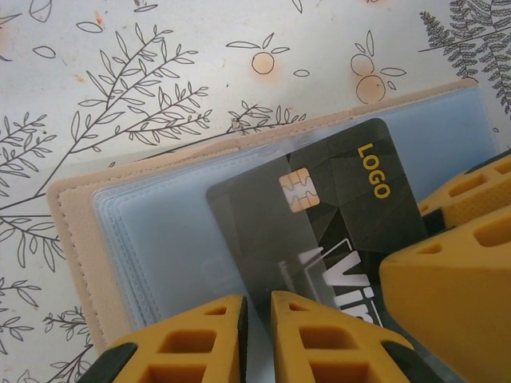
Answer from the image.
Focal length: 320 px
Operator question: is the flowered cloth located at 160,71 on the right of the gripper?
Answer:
No
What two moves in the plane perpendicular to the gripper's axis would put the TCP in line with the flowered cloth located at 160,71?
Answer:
The gripper should go 0.033 m left and 0.063 m up.
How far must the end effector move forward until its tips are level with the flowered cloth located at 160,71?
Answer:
Looks like 0.041 m.
